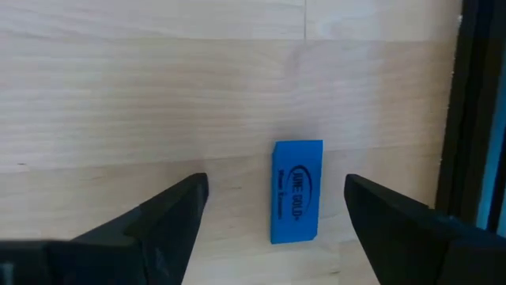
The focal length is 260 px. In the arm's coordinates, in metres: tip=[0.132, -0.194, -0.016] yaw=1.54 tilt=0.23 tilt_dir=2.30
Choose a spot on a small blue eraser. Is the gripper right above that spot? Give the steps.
Small blue eraser: at (297, 155)
Going straight down, the gripper lands at: (277, 185)
Gap right in the picture ≈ 0.008 m
Gap up in the picture ≈ 0.014 m
Picture right, in the arm's axes = (cos(yaw), sin(yaw)) = (cos(1.54), sin(1.54)) = (0.031, 1.000)
Picture up, in the arm's axes = (-sin(yaw), cos(yaw)) = (-1.000, 0.031)
Move = gap right * picture right + gap up * picture up = 0.008 * (0.031, 1.000) + 0.014 * (-1.000, 0.031) = (-0.014, 0.008) m
Goal = tip + move = (0.132, -0.194) + (-0.014, 0.008) = (0.118, -0.186) m
Distance to move = sqrt((-0.014)^2 + 0.008^2) = 0.016 m
Lined up (within 0.02 m)? 0.016 < 0.02, so yes
